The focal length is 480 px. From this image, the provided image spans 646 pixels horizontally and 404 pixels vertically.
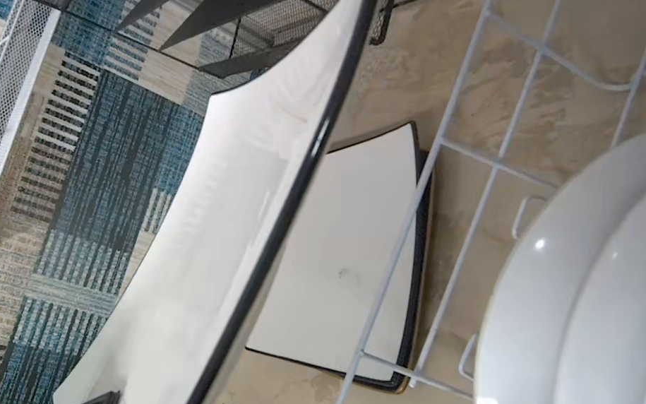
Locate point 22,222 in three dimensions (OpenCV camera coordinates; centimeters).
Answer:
(-44.9, 3.2, 63.2)

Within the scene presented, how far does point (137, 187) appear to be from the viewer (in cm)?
74.3

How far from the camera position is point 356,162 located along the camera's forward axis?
51.2 centimetres

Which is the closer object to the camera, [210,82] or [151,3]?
[151,3]

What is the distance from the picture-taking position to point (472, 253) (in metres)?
0.43

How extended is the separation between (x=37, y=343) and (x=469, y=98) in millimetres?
663

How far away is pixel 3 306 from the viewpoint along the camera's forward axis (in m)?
0.62

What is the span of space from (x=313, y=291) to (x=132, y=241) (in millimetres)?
377

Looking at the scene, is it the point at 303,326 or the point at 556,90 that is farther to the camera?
the point at 303,326

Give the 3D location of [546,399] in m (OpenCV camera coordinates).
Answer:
(0.072, 0.063, 0.192)

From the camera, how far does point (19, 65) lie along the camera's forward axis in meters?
0.58

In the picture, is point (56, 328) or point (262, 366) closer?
point (262, 366)

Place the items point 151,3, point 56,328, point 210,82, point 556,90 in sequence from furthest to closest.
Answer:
point 210,82 > point 56,328 > point 151,3 > point 556,90

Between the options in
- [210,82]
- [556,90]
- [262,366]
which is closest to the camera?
[556,90]

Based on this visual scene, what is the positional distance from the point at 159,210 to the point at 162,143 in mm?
107

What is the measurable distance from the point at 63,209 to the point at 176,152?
208 millimetres

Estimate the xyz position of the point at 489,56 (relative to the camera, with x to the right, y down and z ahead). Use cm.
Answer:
(14.1, -12.4, 48.0)

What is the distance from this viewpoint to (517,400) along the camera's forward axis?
7.81 inches

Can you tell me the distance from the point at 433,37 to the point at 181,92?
1.390 feet

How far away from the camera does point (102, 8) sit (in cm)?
68.3

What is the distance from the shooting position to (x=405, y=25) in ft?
1.88

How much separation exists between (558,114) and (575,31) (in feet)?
0.21

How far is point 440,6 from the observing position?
54.4 cm
